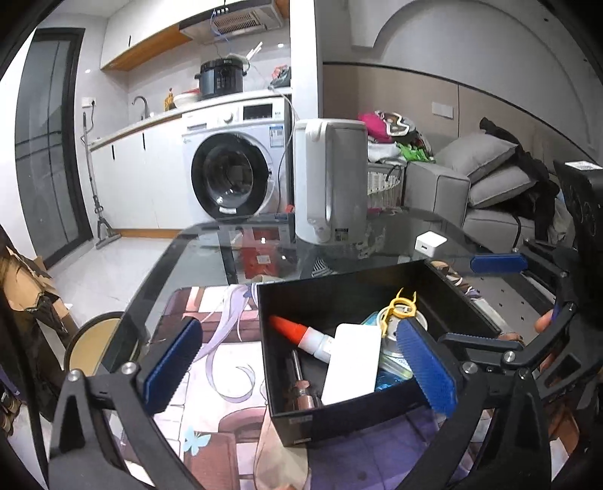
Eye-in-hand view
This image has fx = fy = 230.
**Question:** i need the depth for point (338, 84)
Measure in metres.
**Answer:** Approximately 1.3 metres

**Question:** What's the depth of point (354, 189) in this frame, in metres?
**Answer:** Approximately 0.4 metres

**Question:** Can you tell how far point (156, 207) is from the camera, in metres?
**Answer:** Approximately 1.4 metres

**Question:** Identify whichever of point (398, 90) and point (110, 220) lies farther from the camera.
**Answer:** Point (110, 220)

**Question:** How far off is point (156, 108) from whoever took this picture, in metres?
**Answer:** Approximately 1.5 metres

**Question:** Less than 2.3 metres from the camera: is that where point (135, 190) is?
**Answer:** Yes

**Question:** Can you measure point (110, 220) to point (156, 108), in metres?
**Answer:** Approximately 1.1 metres

